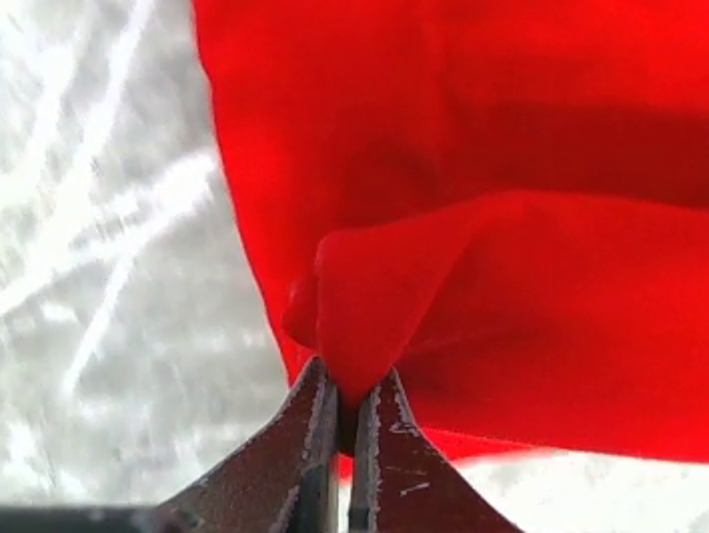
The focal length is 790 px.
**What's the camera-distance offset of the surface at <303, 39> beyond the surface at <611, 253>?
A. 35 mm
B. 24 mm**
A

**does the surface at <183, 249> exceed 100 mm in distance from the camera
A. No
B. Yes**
B

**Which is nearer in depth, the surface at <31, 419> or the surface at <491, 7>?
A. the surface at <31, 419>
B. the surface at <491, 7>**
B

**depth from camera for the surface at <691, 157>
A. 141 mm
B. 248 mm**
B

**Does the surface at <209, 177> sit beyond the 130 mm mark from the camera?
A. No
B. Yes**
B

